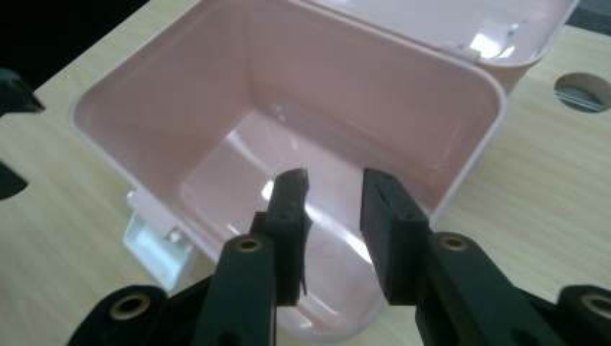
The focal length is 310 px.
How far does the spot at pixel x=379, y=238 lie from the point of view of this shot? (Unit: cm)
8.2

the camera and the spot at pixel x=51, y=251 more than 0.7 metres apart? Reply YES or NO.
NO.

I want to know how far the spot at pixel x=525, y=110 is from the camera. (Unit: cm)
28.9

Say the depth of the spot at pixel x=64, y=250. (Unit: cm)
29.2

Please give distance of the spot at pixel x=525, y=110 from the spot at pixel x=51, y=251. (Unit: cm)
46.4

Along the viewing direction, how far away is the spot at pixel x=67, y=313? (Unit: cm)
26.4

